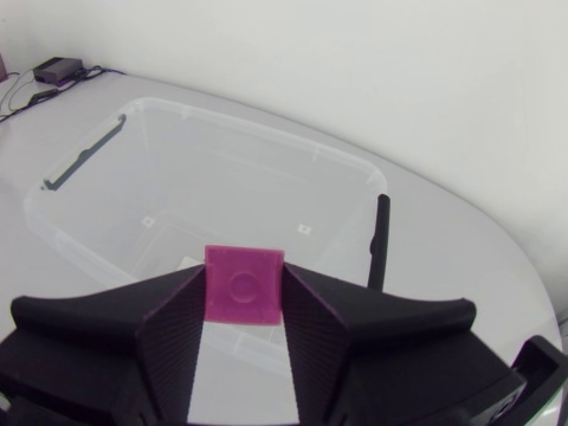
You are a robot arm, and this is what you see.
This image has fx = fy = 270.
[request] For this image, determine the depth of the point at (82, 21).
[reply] roughly 526 millimetres
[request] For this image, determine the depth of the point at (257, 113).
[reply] roughly 583 millimetres
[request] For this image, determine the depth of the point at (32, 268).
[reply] roughly 262 millimetres
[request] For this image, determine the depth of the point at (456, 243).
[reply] roughly 448 millimetres
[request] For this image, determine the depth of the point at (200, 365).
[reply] roughly 259 millimetres
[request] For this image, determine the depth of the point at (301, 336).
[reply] roughly 76 millimetres
